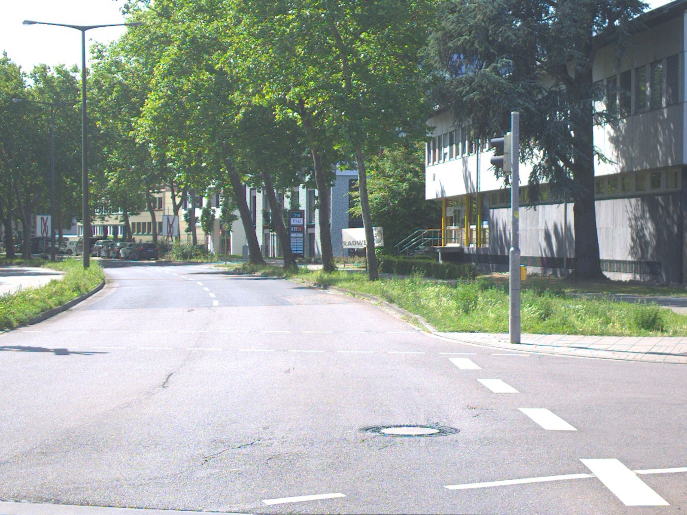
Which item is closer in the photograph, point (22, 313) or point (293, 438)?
point (293, 438)

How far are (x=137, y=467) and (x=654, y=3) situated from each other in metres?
36.2

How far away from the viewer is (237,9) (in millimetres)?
51571

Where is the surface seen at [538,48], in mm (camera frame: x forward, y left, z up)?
(46381, -6172, 6552)

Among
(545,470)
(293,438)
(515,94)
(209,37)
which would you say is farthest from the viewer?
(209,37)

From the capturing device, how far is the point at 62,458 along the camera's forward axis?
32.8 feet

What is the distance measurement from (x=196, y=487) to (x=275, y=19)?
34.6 metres

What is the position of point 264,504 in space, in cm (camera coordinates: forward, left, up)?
(845, 45, -141)

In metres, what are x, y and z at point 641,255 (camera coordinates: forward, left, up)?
(51.32, -10.42, 0.05)

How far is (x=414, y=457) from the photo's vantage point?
10.1 m

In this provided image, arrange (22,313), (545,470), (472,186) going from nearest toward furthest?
(545,470), (22,313), (472,186)

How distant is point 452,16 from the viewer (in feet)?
160

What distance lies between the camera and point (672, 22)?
4698cm

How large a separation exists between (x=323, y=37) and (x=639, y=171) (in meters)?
16.2

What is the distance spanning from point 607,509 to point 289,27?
3541 cm

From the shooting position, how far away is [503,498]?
28.8ft

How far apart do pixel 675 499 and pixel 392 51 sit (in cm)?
3509

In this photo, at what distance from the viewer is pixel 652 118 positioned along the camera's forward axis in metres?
48.8

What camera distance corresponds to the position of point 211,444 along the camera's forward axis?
34.6 ft

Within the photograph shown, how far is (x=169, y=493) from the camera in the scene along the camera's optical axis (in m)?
8.82

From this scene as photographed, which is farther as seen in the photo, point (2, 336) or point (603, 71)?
point (603, 71)

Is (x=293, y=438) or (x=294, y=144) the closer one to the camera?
(x=293, y=438)

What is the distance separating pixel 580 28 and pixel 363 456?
34425 millimetres
